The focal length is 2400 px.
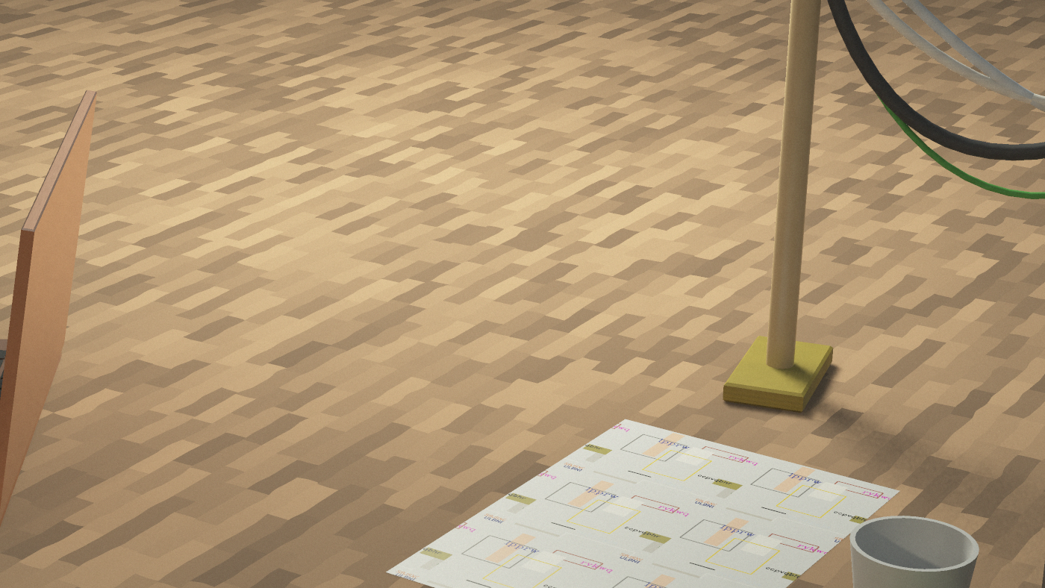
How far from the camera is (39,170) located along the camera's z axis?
7.277 ft

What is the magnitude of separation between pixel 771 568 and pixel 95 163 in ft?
3.234

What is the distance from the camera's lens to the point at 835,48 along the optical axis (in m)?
2.765

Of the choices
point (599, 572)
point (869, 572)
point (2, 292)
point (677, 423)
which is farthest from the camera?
point (2, 292)

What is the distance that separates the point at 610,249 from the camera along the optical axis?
2.054m

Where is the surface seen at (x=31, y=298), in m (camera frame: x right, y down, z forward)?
(-0.300, 0.003, 1.469)

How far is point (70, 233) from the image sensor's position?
1.681 meters

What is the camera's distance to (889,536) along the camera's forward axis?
1.376m

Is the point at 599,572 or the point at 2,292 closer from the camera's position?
the point at 599,572

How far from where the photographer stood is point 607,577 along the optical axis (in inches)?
57.60

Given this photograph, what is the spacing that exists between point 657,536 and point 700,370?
295 mm

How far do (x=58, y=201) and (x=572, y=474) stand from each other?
38.3 cm

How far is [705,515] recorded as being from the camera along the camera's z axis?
1551 millimetres

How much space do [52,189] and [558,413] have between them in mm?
409

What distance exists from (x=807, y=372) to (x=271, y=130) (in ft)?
2.604

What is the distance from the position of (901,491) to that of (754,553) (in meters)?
0.148

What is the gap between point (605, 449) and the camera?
1.647 metres

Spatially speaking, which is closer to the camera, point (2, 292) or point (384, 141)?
point (2, 292)

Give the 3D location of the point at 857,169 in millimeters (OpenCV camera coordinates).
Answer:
(321, -119, 2303)

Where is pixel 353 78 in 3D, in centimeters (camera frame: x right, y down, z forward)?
(-18.1, -23.0, 256.7)

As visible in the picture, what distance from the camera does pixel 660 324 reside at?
1.885 meters

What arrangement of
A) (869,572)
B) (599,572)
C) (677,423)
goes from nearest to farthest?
(869,572) → (599,572) → (677,423)

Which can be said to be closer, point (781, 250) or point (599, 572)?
point (599, 572)
